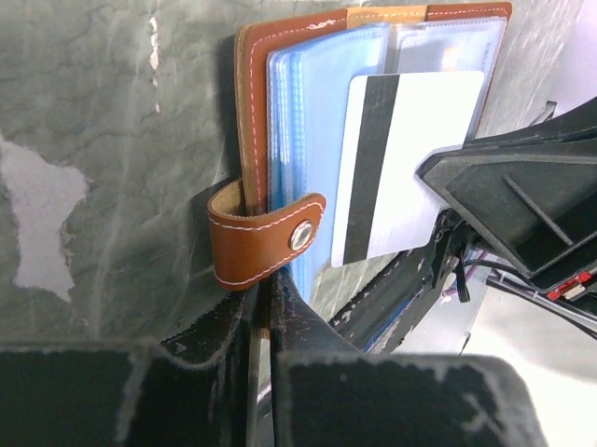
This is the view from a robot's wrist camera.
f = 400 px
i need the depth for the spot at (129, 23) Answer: About 3 inches from the camera.
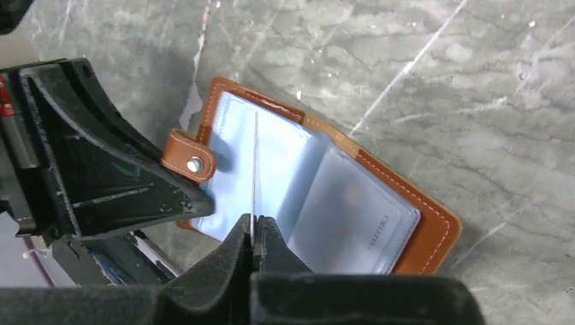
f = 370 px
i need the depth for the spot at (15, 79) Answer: About 7 inches from the camera.
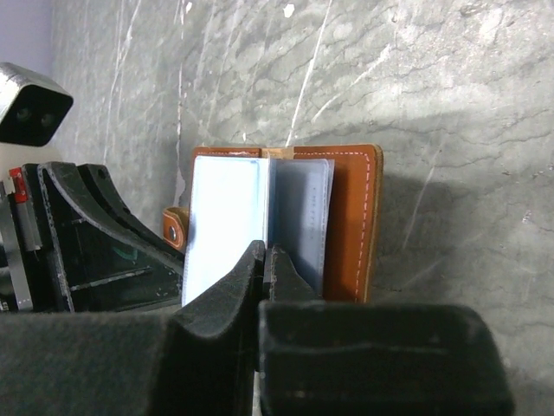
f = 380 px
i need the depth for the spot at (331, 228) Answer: About 6 inches from the camera.
